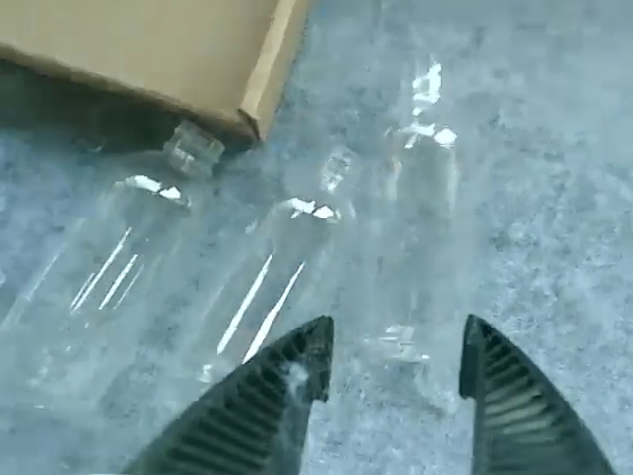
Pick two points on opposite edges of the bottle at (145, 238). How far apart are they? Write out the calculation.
True size ≈ 12.7 cm
Endpoints: (18, 398), (221, 144)
Apparent size = √((221 − 18)² + (398 − 144)²) = 325 px
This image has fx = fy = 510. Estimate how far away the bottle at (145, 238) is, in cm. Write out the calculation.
Depth = focal length × true size / apparent size = 510 × 12.7 / 325 = 19.9 cm
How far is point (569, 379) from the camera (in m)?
0.22
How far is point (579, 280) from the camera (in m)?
0.22
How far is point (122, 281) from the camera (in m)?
0.20
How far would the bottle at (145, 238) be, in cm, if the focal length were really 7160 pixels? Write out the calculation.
Depth = focal length × true size / apparent size = 7160 × 12.7 / 325 = 279.8 cm
